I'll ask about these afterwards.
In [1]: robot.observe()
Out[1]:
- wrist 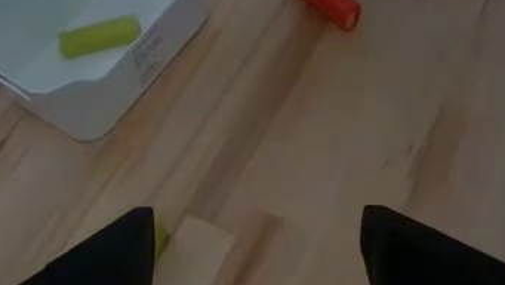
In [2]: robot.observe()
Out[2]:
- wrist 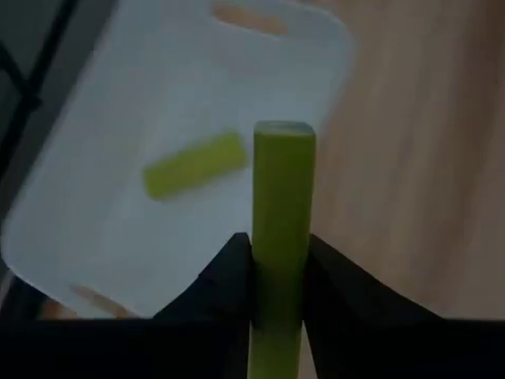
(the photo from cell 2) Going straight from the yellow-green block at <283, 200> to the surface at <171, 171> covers 18 centimeters.
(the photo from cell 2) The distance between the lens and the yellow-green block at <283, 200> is 8 centimeters.
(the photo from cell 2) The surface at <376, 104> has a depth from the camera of 25 centimeters.
